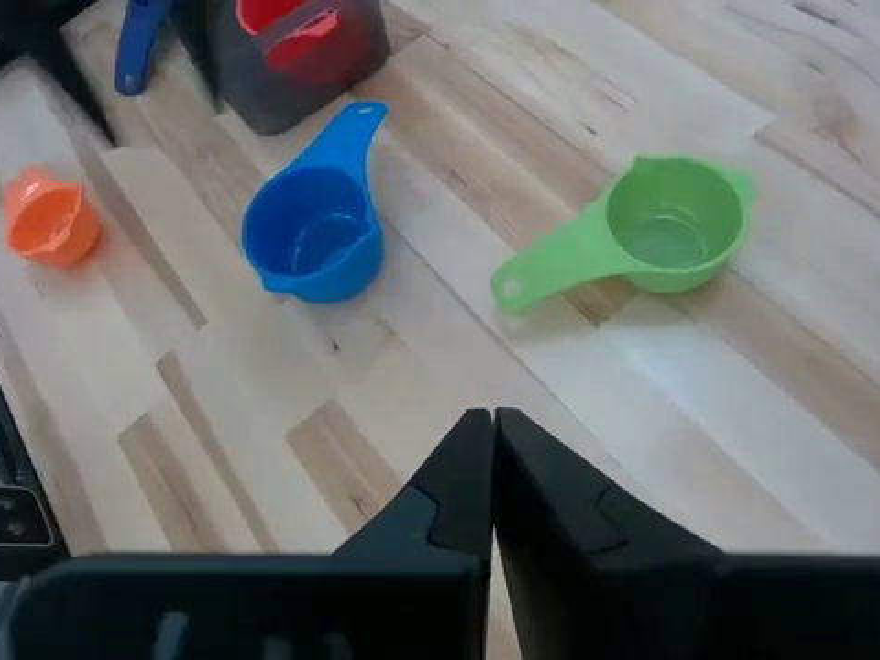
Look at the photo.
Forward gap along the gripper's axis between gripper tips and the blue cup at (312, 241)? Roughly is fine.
29 centimeters
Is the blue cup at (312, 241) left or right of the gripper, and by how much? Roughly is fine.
Left: 9 centimeters
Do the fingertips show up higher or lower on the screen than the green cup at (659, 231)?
Lower
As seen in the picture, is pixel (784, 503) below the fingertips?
Yes
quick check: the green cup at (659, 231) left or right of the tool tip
Right
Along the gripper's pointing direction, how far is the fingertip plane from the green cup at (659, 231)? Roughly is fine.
24 centimeters
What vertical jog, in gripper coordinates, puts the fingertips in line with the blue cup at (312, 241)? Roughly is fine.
Down: 3 centimeters
